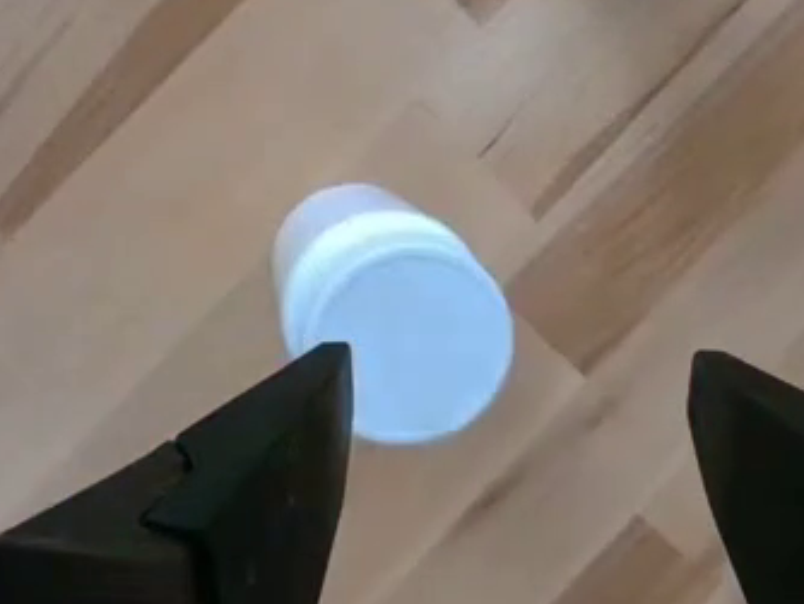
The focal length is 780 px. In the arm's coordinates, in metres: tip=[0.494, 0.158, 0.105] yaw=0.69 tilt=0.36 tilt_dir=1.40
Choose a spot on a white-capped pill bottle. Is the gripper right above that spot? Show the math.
White-capped pill bottle: at (393, 316)
Where the gripper would land: (481, 350)
Error right in the image: about -0.016 m
Error up in the image: about 0.007 m
Image right, in the arm's axes = (cos(yaw), sin(yaw)) = (cos(0.69), sin(0.69)) = (0.771, 0.637)
Image up, in the arm's axes = (-sin(yaw), cos(yaw)) = (-0.637, 0.771)
Move = error right * image right + error up * image up = -0.016 * (0.771, 0.637) + 0.007 * (-0.637, 0.771) = (-0.017, -0.005) m
Target = tip + move = (0.494, 0.158) + (-0.017, -0.005) = (0.477, 0.153) m
Length of the move = sqrt((-0.017)^2 + (-0.005)^2) = 0.018 m
Lined up (within 0.02 m)? 0.018 < 0.02, so yes
